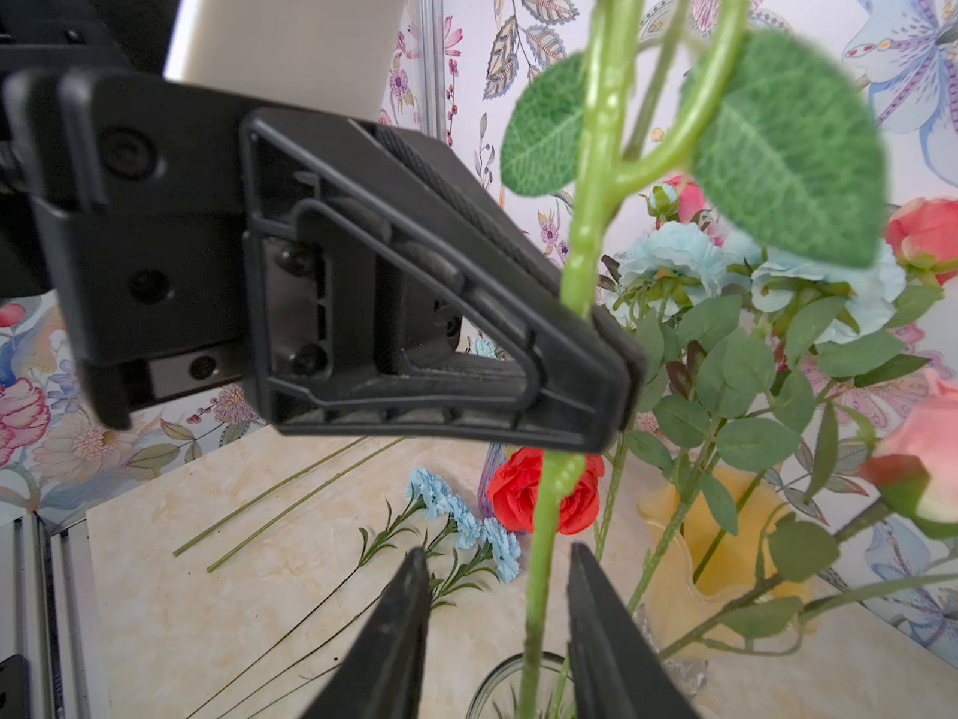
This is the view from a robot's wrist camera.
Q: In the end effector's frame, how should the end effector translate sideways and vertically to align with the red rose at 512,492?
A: 0.9 cm right, then 12.6 cm down
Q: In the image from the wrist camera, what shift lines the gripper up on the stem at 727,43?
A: 3.2 cm right, then 9.8 cm up
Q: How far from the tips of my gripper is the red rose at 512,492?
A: 19.4 cm
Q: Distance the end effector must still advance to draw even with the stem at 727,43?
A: 0.6 cm
